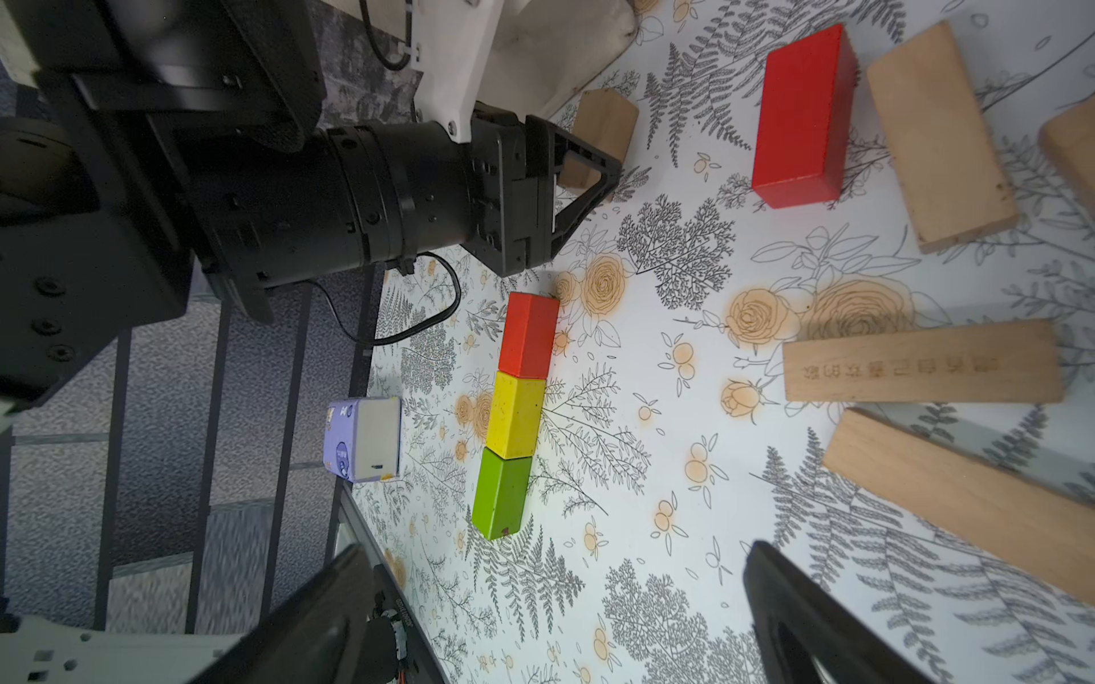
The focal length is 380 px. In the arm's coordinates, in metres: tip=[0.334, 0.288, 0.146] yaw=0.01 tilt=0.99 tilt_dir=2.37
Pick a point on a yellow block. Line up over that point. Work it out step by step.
Yellow block: at (519, 395)
Where the gripper would land: (763, 492)
Error right in the picture ≈ -0.160 m
Error up in the picture ≈ 0.047 m
Picture right, in the arm's axes = (cos(yaw), sin(yaw)) = (cos(0.01), sin(0.01)) = (1.000, 0.010)
Picture up, in the arm's axes = (-sin(yaw), cos(yaw)) = (-0.010, 1.000)
Move = error right × picture right + error up × picture up = -0.160 × (1.000, 0.010) + 0.047 × (-0.010, 1.000) = (-0.160, 0.045) m
Target = tip + move = (0.334, 0.288) + (-0.160, 0.045) = (0.174, 0.333) m
Length of the move = √((-0.160)² + 0.045²) = 0.166 m
Lined up to begin with (within 0.02 m)? 0.166 ≥ 0.02, so no
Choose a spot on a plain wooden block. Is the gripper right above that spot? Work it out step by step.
Plain wooden block: at (956, 188)
Where the gripper would land: (763, 492)
Error right in the picture ≈ 0.079 m
Error up in the picture ≈ 0.108 m
Picture right, in the arm's axes = (cos(yaw), sin(yaw)) = (cos(0.01), sin(0.01)) = (1.000, 0.010)
Picture up, in the arm's axes = (-sin(yaw), cos(yaw)) = (-0.010, 1.000)
Move = error right × picture right + error up × picture up = 0.079 × (1.000, 0.010) + 0.108 × (-0.010, 1.000) = (0.078, 0.109) m
Target = tip + move = (0.334, 0.288) + (0.078, 0.109) = (0.412, 0.397) m
Length of the move = √(0.078² + 0.109²) = 0.134 m
Lined up (within 0.02 m)? 0.134 ≥ 0.02, so no
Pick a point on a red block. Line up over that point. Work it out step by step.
Red block: at (811, 67)
Where the gripper would land: (763, 492)
Error right in the picture ≈ 0.045 m
Error up in the picture ≈ 0.168 m
Picture right, in the arm's axes = (cos(yaw), sin(yaw)) = (cos(0.01), sin(0.01)) = (1.000, 0.010)
Picture up, in the arm's axes = (-sin(yaw), cos(yaw)) = (-0.010, 1.000)
Move = error right × picture right + error up × picture up = 0.045 × (1.000, 0.010) + 0.168 × (-0.010, 1.000) = (0.043, 0.168) m
Target = tip + move = (0.334, 0.288) + (0.043, 0.168) = (0.377, 0.456) m
Length of the move = √(0.043² + 0.168²) = 0.173 m
Lined up to begin with (within 0.02 m)? 0.173 ≥ 0.02, so no
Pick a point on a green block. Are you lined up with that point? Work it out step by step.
Green block: at (503, 473)
Where the gripper would land: (763, 492)
Error right in the picture ≈ -0.178 m
Error up in the picture ≈ -0.009 m (measured in the arm's xy plane; from this camera angle, the point appears above the landing spot)
Picture right, in the arm's axes = (cos(yaw), sin(yaw)) = (cos(0.01), sin(0.01)) = (1.000, 0.010)
Picture up, in the arm's axes = (-sin(yaw), cos(yaw)) = (-0.010, 1.000)
Move = error right × picture right + error up × picture up = -0.178 × (1.000, 0.010) + (-0.009) × (-0.010, 1.000) = (-0.178, -0.011) m
Target = tip + move = (0.334, 0.288) + (-0.178, -0.011) = (0.156, 0.277) m
Length of the move = √((-0.178)² + (-0.011)²) = 0.178 m
Lined up (within 0.02 m)? 0.178 ≥ 0.02, so no
